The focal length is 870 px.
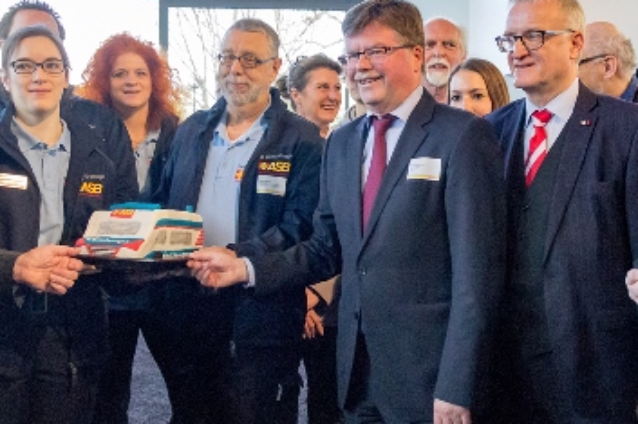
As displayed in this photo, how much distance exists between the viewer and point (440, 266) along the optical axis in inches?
89.7

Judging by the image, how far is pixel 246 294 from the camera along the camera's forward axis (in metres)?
2.87

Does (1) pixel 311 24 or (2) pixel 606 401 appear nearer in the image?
(2) pixel 606 401

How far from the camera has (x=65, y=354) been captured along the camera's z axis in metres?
2.75

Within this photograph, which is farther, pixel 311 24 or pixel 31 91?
pixel 311 24

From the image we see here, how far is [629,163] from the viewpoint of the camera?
2.21 m

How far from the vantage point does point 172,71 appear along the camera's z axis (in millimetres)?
3810

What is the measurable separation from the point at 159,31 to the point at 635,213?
8304 mm

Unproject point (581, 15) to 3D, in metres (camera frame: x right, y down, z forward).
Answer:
(0.72, -0.54, 2.38)

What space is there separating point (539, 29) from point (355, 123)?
596mm

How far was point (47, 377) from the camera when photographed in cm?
273

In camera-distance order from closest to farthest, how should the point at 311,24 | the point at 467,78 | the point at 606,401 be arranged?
the point at 606,401
the point at 467,78
the point at 311,24

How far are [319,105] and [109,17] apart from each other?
630 cm

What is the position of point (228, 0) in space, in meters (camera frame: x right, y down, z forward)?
(-1.01, -2.38, 9.86)

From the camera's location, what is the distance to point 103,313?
2870 millimetres

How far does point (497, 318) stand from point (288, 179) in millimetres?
967

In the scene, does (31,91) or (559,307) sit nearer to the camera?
(559,307)

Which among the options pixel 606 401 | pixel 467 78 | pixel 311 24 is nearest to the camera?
pixel 606 401

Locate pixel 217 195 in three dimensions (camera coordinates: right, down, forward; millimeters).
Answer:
(-346, -56, 3010)

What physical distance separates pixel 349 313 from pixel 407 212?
35 centimetres

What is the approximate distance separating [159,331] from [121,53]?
121 centimetres

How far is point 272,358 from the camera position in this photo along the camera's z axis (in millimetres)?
2880

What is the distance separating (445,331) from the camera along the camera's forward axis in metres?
2.26
